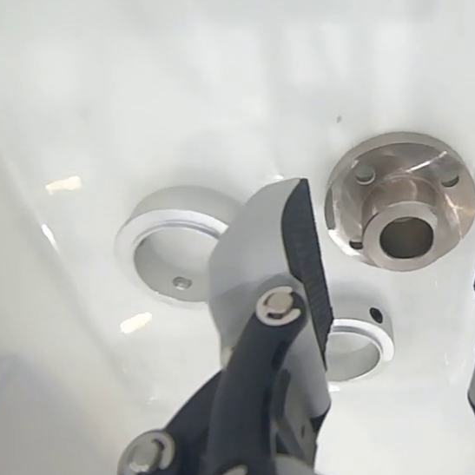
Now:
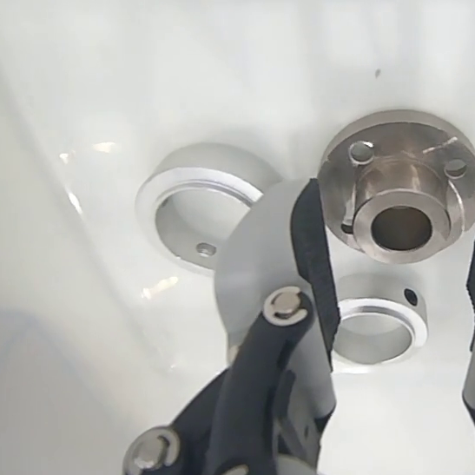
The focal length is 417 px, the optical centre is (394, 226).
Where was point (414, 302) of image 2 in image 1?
[380, 320]
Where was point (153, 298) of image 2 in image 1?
[131, 333]
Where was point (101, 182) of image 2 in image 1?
[79, 225]
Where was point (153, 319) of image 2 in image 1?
[132, 353]
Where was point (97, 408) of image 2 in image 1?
[79, 447]
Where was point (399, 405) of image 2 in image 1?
[379, 421]
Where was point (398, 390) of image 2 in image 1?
[376, 406]
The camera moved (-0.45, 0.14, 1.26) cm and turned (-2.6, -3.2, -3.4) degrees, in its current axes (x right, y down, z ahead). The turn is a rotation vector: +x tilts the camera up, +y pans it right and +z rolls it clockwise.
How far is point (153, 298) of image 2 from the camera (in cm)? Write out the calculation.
In image 1: (131, 333)
Lens distortion: too large to triangulate
Depth ≈ 17.9 cm
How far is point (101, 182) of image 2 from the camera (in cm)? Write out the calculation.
In image 1: (79, 225)
Lens distortion: too large to triangulate
Depth ≈ 14.2 cm
